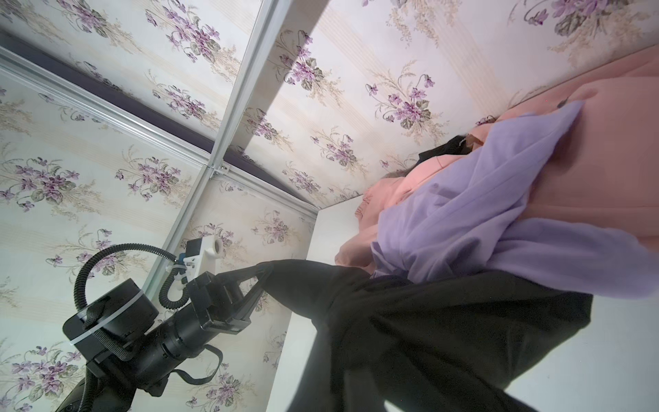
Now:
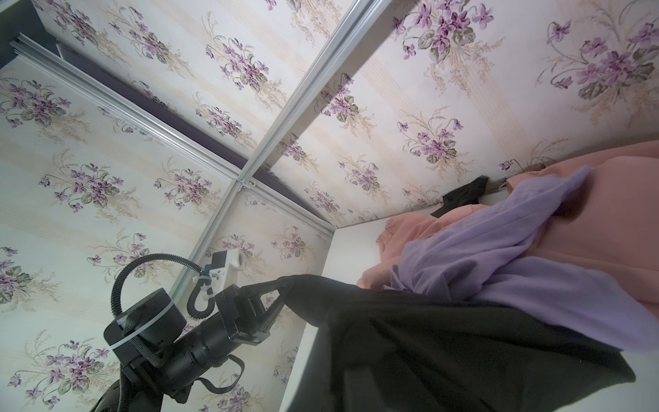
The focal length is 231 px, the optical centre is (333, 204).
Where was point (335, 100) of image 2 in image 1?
[296, 65]
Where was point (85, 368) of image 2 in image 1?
[57, 372]
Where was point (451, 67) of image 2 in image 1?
[415, 11]
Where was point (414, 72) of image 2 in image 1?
[376, 21]
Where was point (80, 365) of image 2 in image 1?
[51, 370]
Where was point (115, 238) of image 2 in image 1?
[76, 236]
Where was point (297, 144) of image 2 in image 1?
[265, 121]
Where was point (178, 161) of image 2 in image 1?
[140, 149]
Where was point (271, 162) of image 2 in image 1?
[243, 144]
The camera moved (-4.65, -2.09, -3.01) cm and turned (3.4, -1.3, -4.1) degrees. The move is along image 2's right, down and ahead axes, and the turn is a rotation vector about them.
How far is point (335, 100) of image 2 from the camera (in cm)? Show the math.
In image 1: (296, 65)
Lens distortion: small, but non-square pixels can throw off triangulation
Depth by eye ≈ 48.0 cm
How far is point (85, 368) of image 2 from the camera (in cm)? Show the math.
In image 1: (57, 372)
Lens distortion: small, but non-square pixels can throw off triangulation
Depth by eye ≈ 51.5 cm
